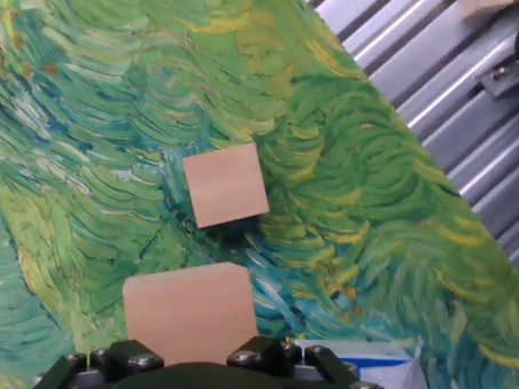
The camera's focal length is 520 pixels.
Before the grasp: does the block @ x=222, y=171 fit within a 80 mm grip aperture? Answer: yes
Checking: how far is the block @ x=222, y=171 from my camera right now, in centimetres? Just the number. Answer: 41.8
